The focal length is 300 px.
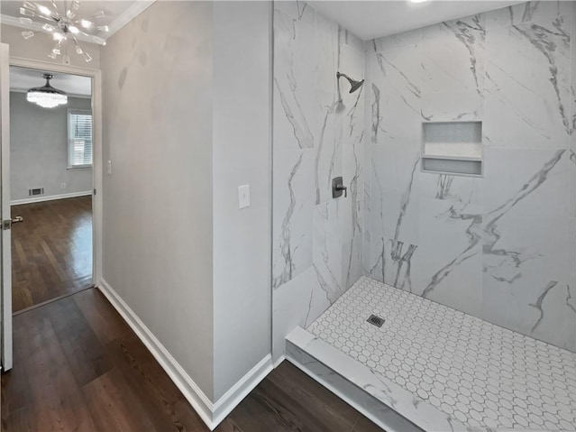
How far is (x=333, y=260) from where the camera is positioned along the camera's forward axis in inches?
99.9

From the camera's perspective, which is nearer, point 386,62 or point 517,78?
point 517,78

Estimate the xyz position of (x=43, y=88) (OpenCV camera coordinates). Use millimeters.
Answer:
(-3799, -1976, 4600)

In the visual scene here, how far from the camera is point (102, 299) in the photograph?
2.76 m

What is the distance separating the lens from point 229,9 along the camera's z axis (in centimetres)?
142

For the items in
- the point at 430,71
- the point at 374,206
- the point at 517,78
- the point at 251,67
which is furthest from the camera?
the point at 374,206

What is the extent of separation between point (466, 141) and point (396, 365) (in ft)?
5.85

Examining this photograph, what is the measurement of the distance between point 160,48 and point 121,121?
85cm

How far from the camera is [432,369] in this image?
1851 mm

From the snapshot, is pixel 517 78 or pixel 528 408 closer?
pixel 528 408

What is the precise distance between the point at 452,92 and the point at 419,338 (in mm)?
1892

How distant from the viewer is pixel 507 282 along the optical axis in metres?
2.22

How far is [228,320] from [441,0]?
2435mm

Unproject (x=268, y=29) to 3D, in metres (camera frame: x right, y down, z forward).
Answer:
(-0.11, -1.06, 1.67)

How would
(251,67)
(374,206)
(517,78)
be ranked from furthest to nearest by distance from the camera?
(374,206), (517,78), (251,67)

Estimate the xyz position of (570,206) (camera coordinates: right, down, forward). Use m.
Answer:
(1.85, -0.06, 1.93)

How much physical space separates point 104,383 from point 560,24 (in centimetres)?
362

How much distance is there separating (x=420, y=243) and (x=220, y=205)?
6.34ft

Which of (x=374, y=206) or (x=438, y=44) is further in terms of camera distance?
(x=374, y=206)

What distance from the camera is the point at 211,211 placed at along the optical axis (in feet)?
4.83

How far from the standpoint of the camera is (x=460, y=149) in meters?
2.39

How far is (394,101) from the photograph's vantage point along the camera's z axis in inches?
103

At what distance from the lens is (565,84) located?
1.88 meters
